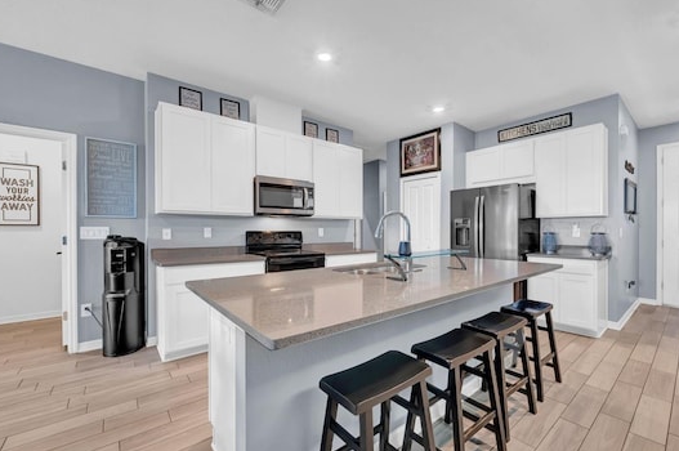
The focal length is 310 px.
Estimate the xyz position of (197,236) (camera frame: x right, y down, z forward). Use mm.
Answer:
(-1513, 128, 3425)

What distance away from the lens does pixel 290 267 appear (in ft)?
10.6

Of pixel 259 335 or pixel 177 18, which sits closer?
pixel 259 335

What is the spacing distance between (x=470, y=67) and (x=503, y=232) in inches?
75.2

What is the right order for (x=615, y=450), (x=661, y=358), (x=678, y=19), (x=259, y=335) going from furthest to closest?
(x=661, y=358) > (x=678, y=19) > (x=615, y=450) > (x=259, y=335)

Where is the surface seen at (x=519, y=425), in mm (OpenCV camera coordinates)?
(1070, 1188, 1758)

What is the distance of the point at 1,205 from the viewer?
396 cm

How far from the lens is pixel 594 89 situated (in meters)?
3.30

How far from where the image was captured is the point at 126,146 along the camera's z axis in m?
3.25

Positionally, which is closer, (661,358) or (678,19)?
(678,19)

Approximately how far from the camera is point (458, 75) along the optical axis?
122 inches

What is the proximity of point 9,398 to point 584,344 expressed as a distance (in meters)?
4.77

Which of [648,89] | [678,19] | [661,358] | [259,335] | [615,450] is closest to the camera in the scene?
[259,335]

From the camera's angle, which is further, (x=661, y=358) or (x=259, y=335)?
(x=661, y=358)

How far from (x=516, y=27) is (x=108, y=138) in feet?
12.3

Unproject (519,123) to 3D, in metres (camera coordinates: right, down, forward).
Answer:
(2.52, -1.41, 4.27)

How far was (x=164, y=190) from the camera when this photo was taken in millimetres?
2992

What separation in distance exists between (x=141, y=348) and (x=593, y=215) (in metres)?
5.04

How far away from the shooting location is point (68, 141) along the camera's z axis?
119 inches

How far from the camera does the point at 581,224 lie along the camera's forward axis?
370 centimetres

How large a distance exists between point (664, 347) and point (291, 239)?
4061mm

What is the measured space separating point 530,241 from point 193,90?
4306 mm

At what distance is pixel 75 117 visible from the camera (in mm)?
3056
